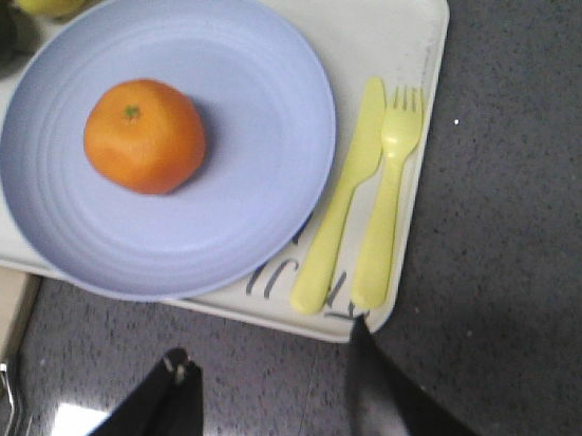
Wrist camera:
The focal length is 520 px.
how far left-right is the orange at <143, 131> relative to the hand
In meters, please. 0.072 meters to the left
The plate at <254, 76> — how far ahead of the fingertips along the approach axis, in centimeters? 29.2 centimeters
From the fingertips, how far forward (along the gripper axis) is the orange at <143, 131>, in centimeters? 20.4 centimeters
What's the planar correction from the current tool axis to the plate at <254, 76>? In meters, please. 0.010 meters to the left, 0.050 meters up
